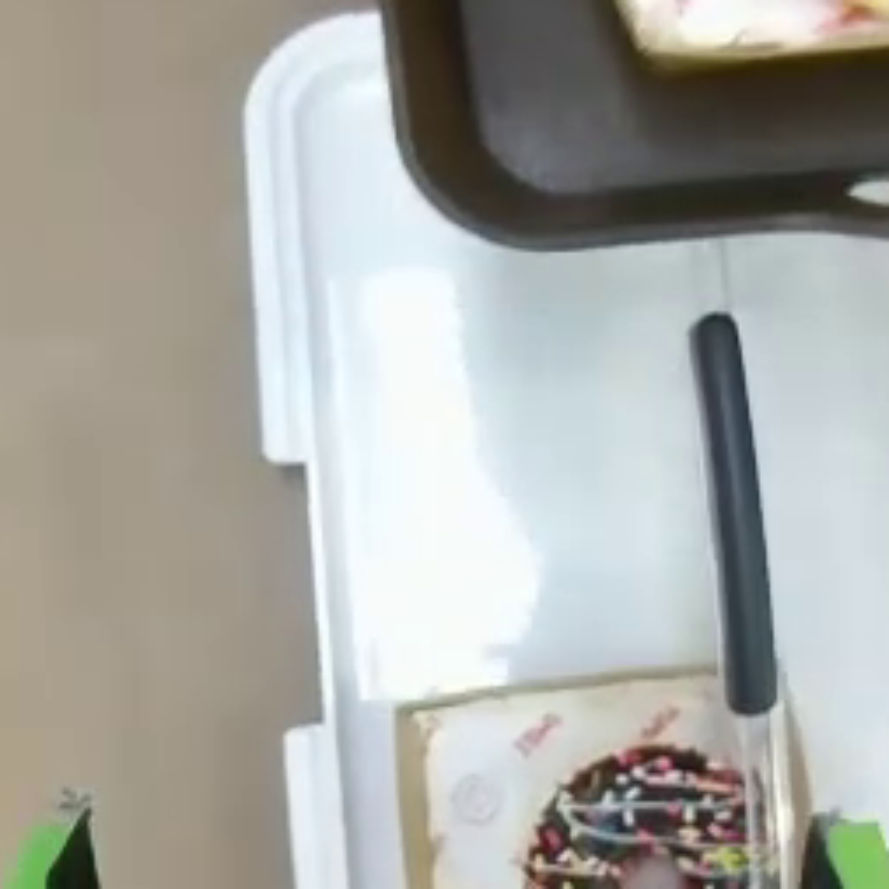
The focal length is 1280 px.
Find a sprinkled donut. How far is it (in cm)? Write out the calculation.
Location: (635, 869)
Edges: (526, 888), (749, 872)
Size in pixels = √((749 − 526)² + (888 − 872)²) = 224 px
Actual size ≈ 7.8 cm
Distance from the camera = focal length × actual size / size in pixels = 1280 × 7.8 / 224 = 44.6 cm
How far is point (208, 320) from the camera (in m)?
0.504
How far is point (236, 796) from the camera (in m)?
0.483
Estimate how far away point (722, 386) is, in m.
0.286
